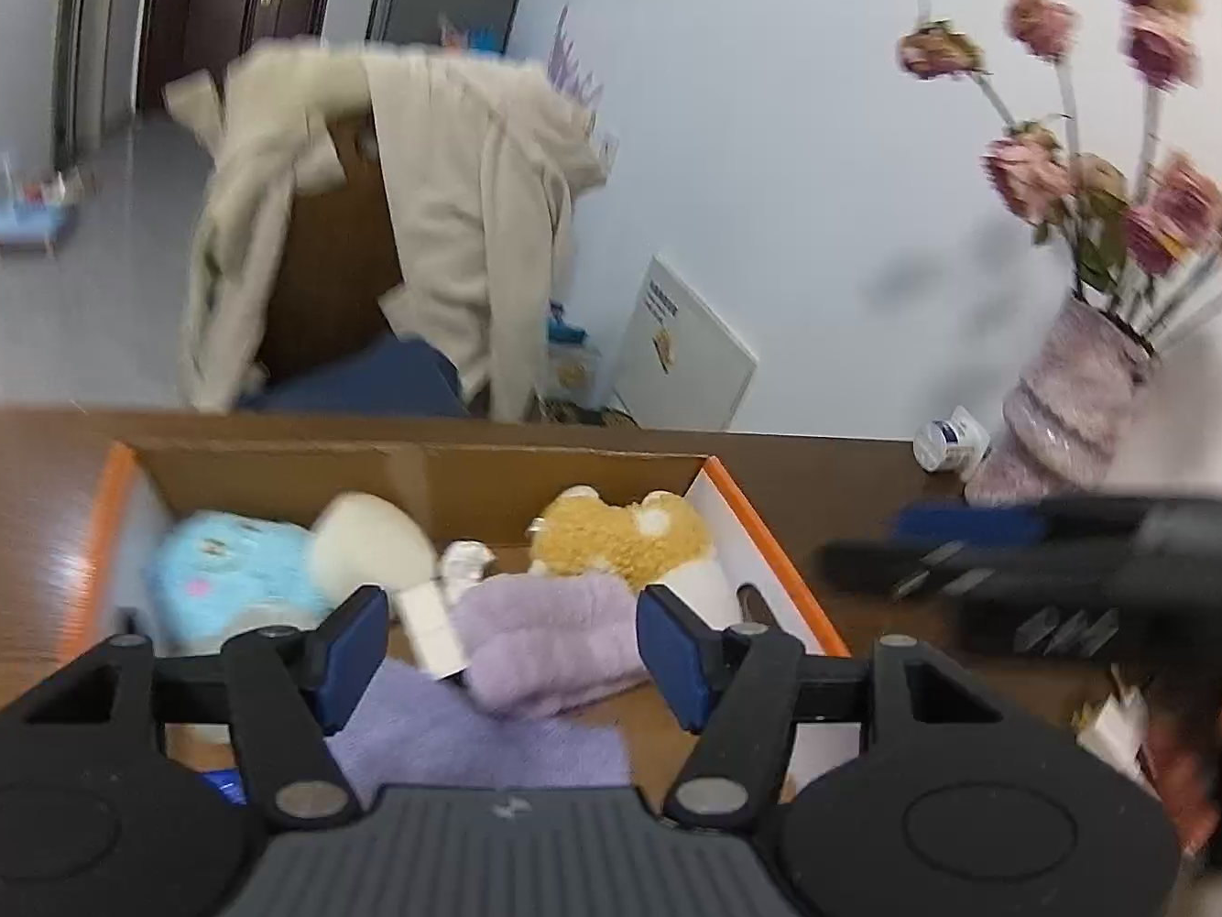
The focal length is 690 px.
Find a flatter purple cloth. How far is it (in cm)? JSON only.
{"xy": [463, 728], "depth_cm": 25.7}
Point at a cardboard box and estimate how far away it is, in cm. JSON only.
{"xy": [427, 476], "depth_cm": 35.1}
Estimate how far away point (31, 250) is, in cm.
197.1
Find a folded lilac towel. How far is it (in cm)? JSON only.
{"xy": [555, 637], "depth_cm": 29.2}
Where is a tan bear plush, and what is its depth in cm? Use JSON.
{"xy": [619, 536], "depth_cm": 35.0}
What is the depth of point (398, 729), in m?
0.239
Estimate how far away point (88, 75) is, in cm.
274.4
